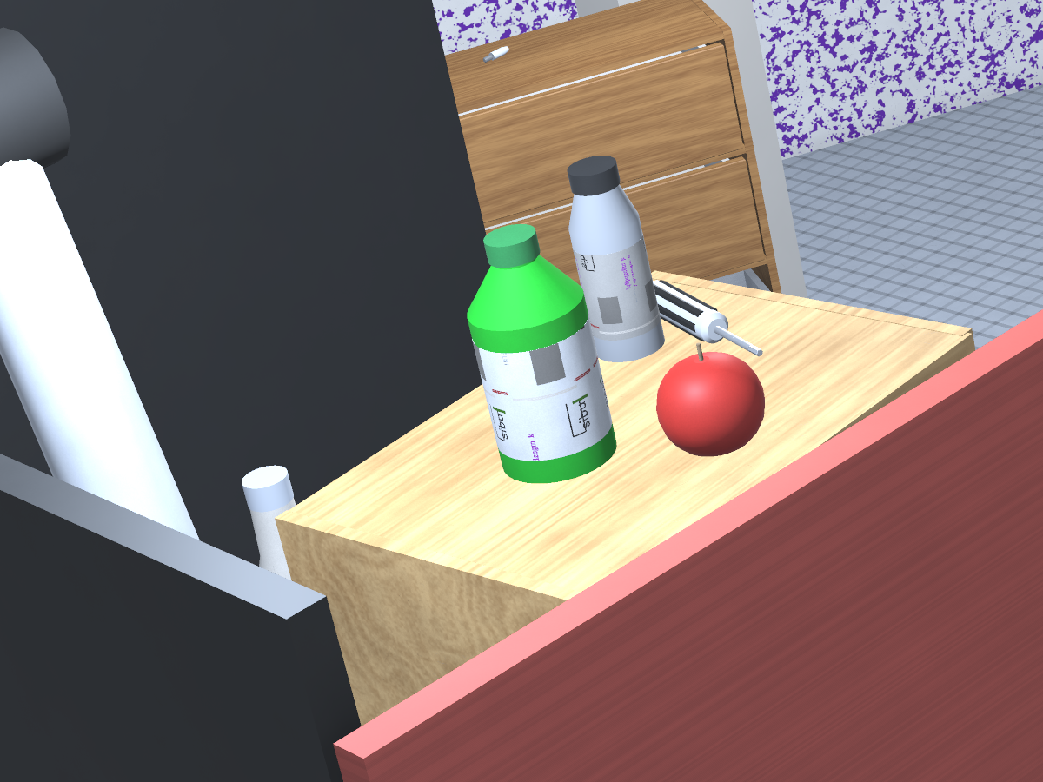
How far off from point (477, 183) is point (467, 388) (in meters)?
0.812

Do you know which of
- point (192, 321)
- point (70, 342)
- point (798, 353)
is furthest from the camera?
point (192, 321)

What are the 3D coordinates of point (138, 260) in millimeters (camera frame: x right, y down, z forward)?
(-282, -96, 2415)

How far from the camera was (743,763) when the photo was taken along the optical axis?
4.631ft

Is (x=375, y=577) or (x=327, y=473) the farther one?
(x=327, y=473)

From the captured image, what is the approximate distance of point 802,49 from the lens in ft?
15.719

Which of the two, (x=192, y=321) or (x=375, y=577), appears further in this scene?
(x=192, y=321)

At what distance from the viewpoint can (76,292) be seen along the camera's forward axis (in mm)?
1829

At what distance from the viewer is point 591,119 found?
3429 mm

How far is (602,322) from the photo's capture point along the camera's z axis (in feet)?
6.527

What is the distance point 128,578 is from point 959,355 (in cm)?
70.6

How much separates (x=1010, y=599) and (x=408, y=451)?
1.757 feet

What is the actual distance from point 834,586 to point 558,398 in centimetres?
44.8

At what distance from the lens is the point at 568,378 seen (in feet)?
6.066

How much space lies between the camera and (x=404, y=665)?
1881 mm

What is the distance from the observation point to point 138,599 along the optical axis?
4.499ft

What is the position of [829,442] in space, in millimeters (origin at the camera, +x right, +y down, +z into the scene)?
(134, 23, 1430)
